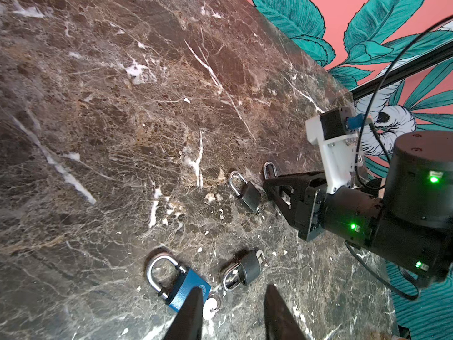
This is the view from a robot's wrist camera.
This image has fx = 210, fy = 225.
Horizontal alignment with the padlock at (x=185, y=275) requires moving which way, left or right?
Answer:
left
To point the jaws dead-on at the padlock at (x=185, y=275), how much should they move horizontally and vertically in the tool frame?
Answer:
4.4 cm to the left; 9.4 cm down
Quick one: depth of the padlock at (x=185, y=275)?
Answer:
about 21.6 cm
